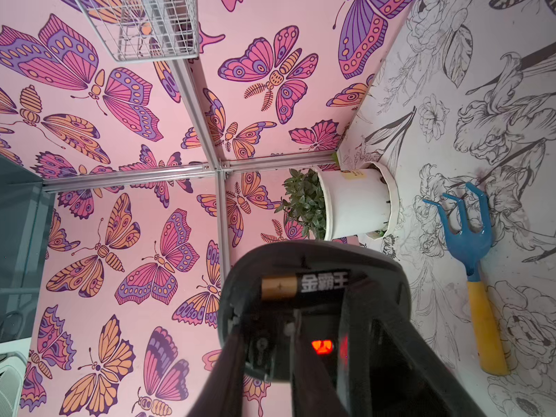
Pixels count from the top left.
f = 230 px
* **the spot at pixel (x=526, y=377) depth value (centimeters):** 28.0
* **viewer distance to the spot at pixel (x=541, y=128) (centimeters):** 23.6
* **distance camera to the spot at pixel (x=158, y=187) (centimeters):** 75.7
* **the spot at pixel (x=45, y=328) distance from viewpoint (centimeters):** 62.8
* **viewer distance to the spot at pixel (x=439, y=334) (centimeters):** 40.6
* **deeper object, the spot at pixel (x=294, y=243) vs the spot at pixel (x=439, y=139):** spot at pixel (x=439, y=139)
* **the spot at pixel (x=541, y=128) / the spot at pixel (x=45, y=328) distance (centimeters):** 106.0
